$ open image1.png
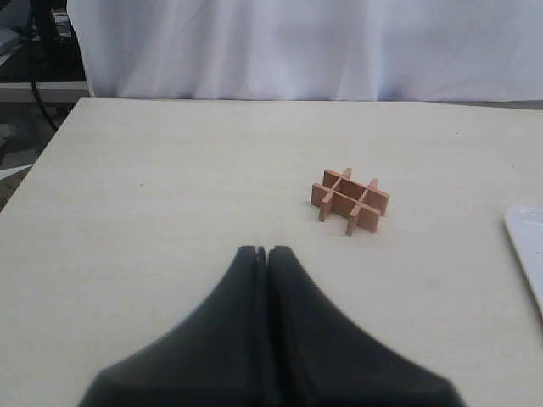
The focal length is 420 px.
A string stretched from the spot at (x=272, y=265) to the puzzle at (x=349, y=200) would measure 0.327 meters.
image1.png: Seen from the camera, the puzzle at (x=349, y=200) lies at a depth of 0.419 meters.
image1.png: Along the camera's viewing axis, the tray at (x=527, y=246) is 0.400 meters out.
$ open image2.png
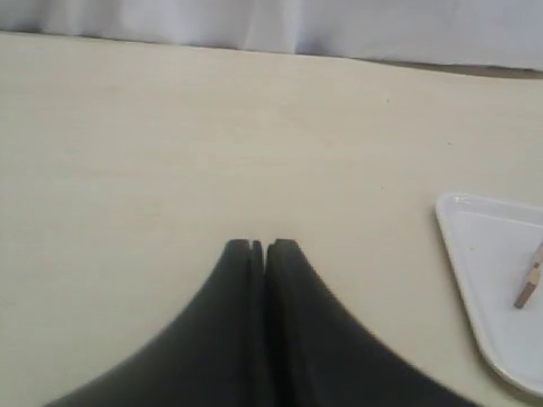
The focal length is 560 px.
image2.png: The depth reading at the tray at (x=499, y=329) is 0.378 meters.
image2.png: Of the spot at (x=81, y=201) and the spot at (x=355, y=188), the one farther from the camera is the spot at (x=355, y=188).
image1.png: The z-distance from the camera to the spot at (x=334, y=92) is 0.684 meters.
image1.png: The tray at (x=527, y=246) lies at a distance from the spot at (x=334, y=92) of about 0.380 meters.
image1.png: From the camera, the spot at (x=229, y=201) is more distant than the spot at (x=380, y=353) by 0.383 meters.
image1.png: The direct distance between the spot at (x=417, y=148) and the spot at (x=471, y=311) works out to 0.270 meters.
